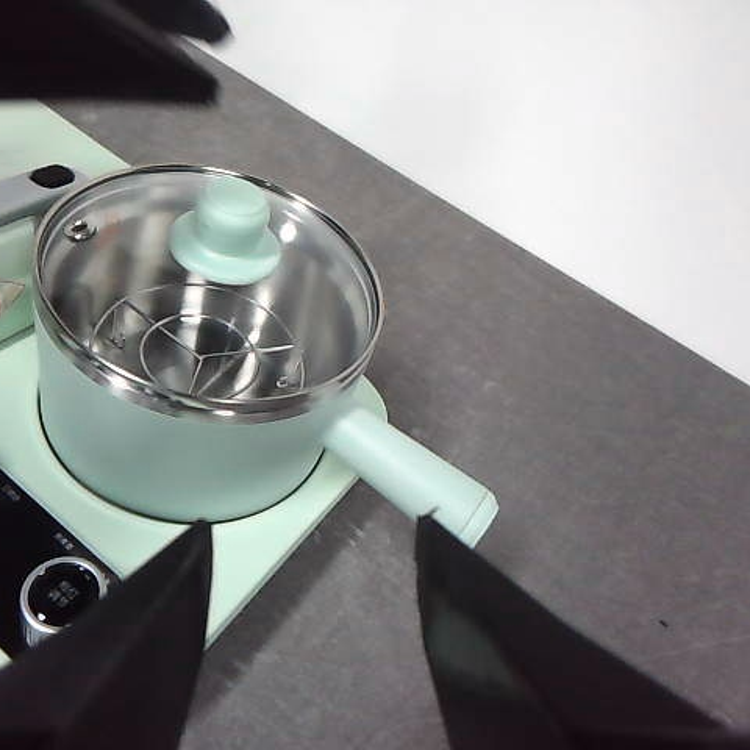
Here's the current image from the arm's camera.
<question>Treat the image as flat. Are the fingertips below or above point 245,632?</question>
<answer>above</answer>
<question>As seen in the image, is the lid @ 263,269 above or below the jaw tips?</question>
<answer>above</answer>
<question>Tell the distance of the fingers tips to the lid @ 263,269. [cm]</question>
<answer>19.4 cm</answer>
